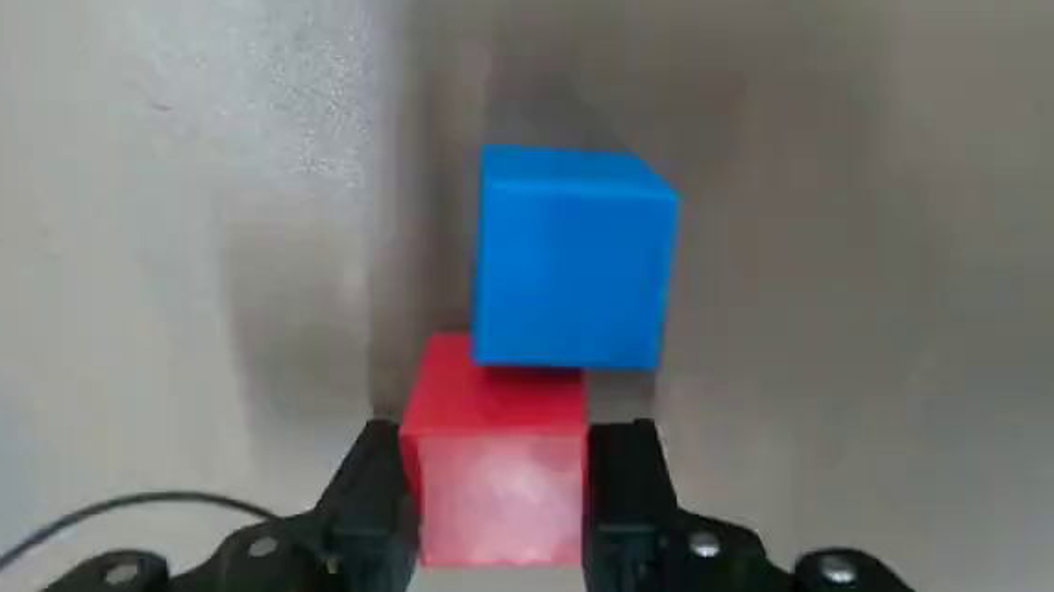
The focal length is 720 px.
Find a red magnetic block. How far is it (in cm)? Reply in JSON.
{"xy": [498, 472], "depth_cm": 12.3}
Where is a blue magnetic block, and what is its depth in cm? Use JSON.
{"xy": [570, 259], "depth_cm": 12.6}
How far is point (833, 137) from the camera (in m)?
0.16
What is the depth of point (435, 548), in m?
0.13
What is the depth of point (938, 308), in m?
0.18
